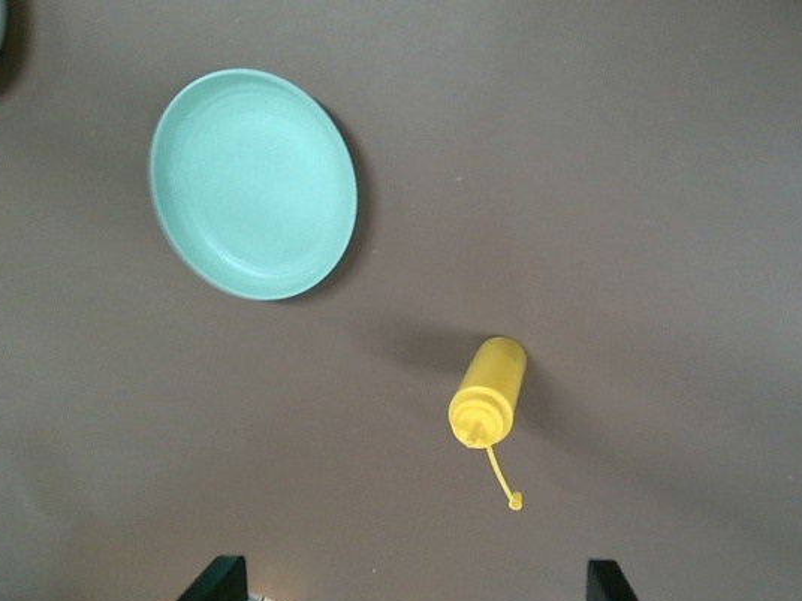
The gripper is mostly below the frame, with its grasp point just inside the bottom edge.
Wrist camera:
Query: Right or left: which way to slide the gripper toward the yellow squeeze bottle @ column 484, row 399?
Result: right
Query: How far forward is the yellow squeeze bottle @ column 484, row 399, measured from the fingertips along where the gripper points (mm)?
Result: 253
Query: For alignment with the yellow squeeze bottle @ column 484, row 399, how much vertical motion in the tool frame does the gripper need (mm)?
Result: 3 up
